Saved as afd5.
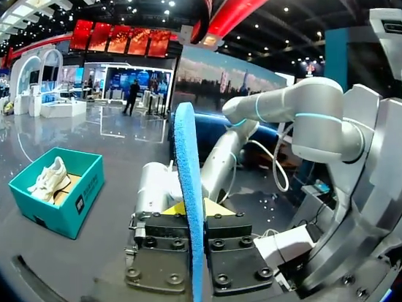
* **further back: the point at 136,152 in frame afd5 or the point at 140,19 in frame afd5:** point at 140,19 in frame afd5
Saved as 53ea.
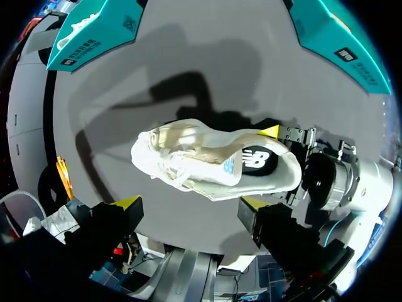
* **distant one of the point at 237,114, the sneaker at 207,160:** point at 237,114
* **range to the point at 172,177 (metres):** 0.19
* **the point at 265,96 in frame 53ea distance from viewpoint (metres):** 0.21
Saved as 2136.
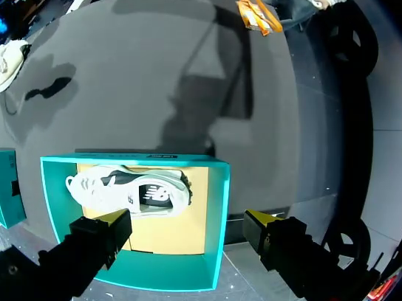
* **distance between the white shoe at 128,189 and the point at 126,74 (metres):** 0.29
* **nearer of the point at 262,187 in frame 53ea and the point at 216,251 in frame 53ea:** point at 262,187 in frame 53ea
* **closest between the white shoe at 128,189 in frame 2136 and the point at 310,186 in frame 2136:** white shoe at 128,189 in frame 2136
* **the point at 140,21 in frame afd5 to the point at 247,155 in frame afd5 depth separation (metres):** 1.06
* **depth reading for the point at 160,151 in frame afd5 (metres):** 3.07
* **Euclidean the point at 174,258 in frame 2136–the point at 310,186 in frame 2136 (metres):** 0.50
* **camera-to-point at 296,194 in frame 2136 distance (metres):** 0.43
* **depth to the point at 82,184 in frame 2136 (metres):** 0.27
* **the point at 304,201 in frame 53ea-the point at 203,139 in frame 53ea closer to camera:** point at 203,139 in frame 53ea
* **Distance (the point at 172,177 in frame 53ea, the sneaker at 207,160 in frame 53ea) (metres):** 0.06
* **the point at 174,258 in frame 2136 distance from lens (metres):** 0.36
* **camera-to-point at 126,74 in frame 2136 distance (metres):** 0.34
